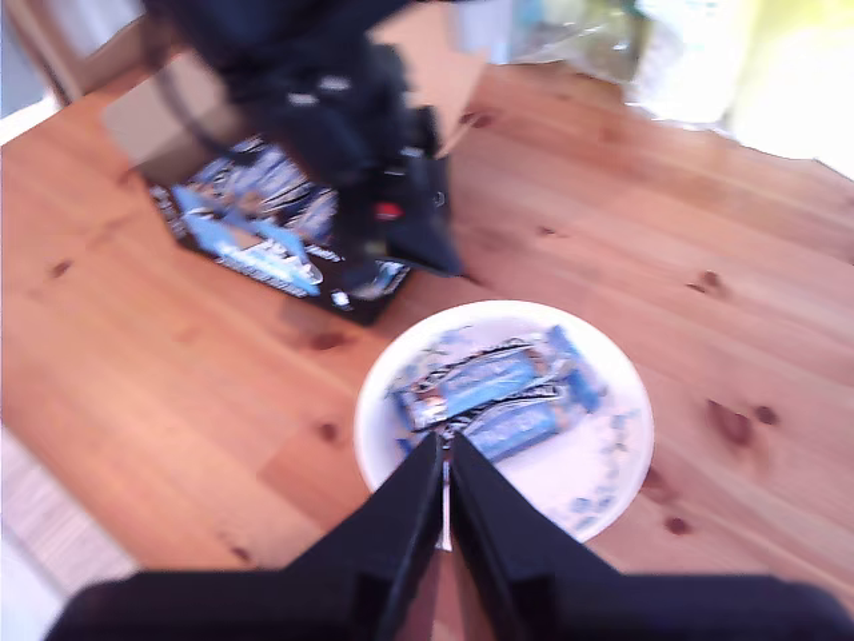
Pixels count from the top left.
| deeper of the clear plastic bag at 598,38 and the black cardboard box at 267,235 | The clear plastic bag. |
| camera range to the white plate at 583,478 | 40.0 centimetres. |
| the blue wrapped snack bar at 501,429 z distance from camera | 40.6 centimetres. |
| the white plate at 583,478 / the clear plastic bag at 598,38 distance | 49.3 centimetres. |
